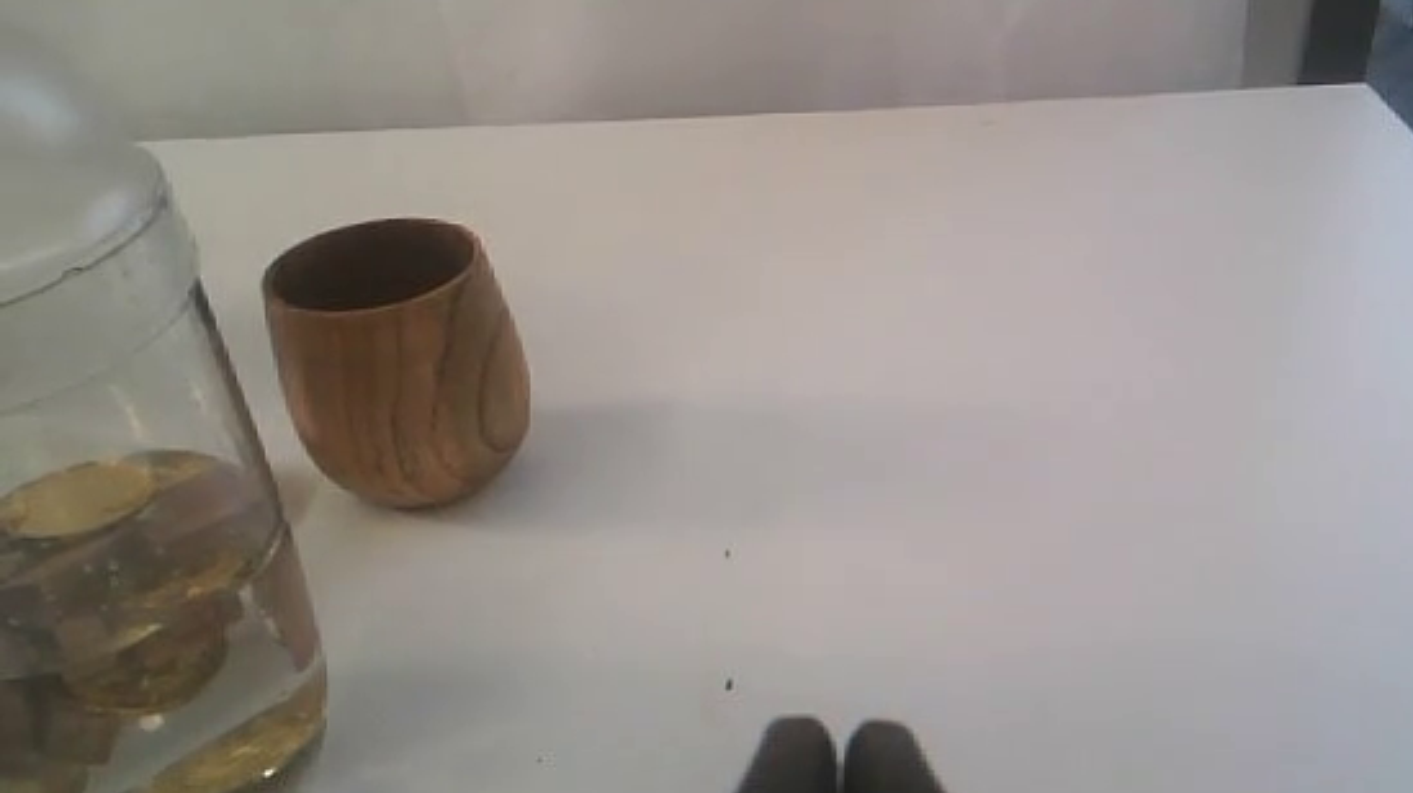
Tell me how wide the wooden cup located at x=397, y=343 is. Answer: 7.2 centimeters
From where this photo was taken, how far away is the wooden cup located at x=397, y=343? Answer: 38.0 centimeters
